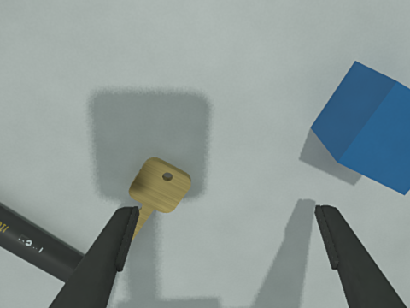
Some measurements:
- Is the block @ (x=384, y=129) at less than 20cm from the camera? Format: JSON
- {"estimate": true}
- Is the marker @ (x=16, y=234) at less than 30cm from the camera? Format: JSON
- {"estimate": true}
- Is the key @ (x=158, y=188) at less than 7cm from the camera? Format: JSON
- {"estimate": false}
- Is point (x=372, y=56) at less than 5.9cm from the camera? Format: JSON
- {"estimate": false}
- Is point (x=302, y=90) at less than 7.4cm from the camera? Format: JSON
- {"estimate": false}
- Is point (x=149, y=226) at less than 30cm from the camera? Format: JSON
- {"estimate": true}
